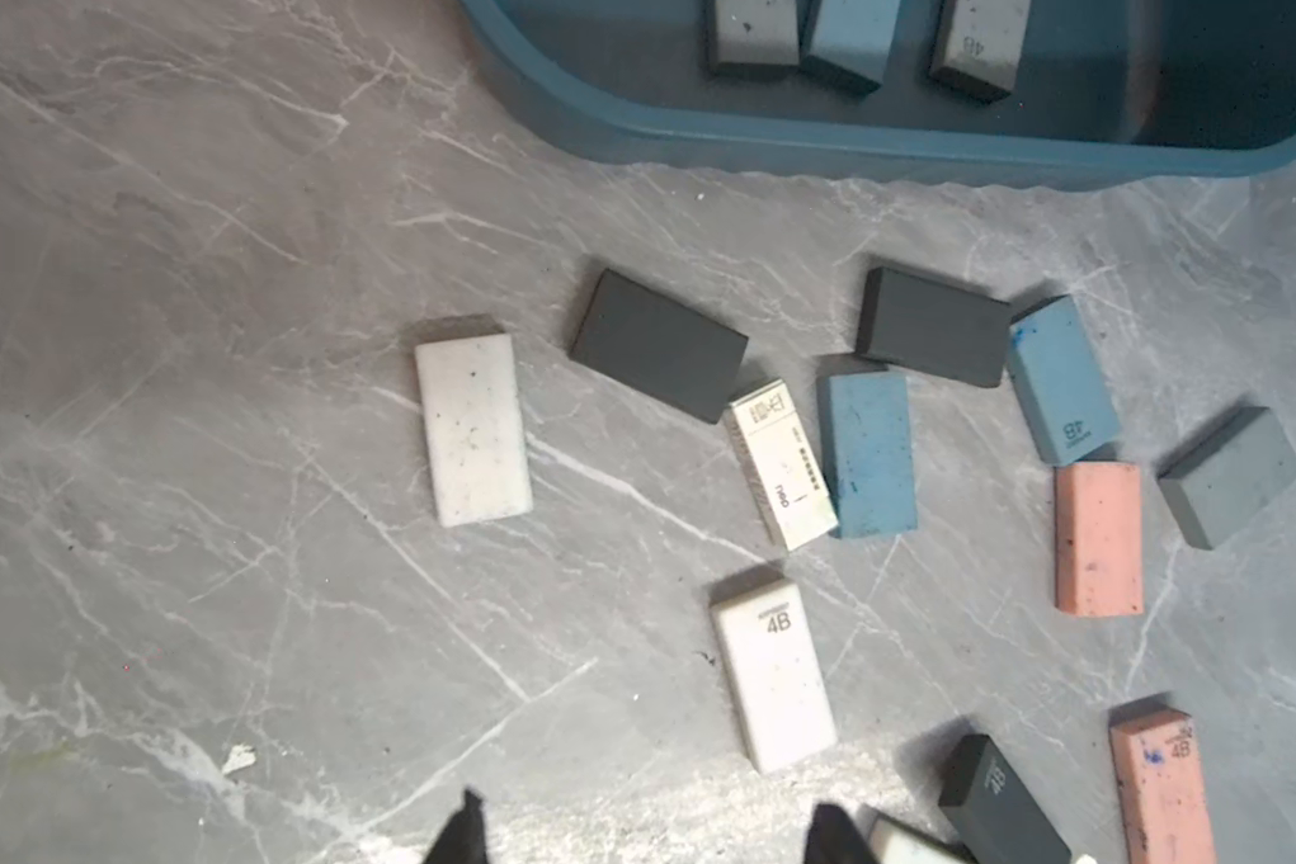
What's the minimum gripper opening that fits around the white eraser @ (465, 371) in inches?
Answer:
0.9 in
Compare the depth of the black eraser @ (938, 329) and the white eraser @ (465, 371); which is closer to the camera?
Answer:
the white eraser
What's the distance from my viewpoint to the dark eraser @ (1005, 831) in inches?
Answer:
9.6 in
